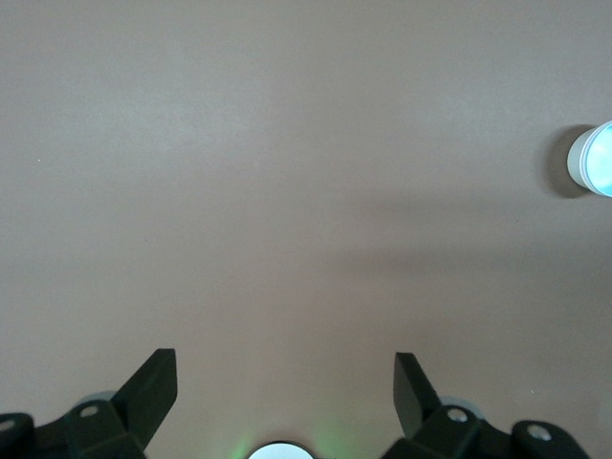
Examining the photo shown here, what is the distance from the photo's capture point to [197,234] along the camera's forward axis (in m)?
0.614

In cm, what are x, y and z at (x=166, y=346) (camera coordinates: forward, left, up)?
(64.9, 25.0, -19.9)

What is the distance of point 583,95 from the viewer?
0.588m

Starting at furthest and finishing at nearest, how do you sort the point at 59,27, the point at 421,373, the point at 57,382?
the point at 57,382 > the point at 59,27 > the point at 421,373

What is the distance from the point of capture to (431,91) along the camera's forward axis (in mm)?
582

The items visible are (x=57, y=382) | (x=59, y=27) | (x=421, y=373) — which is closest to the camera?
(x=421, y=373)

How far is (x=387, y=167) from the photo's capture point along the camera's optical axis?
1.975 ft

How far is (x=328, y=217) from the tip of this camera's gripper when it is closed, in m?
0.461

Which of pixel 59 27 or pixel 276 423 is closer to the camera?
pixel 59 27

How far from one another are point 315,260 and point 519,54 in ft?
1.508

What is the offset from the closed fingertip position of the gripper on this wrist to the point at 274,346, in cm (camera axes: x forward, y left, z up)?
(48.9, 5.0, -13.7)

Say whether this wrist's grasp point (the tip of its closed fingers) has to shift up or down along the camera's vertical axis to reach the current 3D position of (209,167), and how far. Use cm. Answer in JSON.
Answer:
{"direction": "up", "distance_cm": 16.8}

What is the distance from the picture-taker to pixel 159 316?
2.096 ft

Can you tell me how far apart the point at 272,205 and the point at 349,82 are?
0.748 ft

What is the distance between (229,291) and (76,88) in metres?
0.399

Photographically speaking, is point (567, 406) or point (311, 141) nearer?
point (311, 141)

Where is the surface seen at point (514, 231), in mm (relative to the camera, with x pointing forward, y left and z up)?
(626, -350, 3)

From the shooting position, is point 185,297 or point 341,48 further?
point 185,297

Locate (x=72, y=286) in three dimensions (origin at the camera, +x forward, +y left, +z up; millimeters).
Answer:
(625, 403, -90)

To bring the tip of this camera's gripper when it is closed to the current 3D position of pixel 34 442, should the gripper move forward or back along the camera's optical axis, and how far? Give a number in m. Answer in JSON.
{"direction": "back", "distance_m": 0.063}

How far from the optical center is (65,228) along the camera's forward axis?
0.607 meters

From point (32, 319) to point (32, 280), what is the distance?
0.071 metres

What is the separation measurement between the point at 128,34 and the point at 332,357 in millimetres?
617

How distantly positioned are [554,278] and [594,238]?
0.309 feet

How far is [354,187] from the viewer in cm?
60.7

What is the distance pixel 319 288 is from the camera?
63.6cm

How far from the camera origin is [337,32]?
0.563 metres
